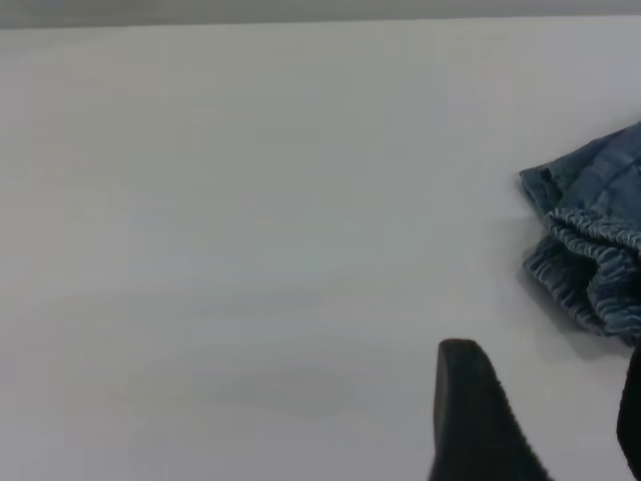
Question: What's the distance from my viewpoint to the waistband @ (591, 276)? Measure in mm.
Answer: 476 mm

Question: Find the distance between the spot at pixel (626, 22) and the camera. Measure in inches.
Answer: 28.6 in

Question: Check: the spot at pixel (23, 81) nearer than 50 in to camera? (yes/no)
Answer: Yes

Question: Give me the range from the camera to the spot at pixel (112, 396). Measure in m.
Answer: 0.441 m

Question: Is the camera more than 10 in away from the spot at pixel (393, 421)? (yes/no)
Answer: Yes

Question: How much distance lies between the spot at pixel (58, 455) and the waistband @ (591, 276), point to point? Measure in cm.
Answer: 40.6 cm

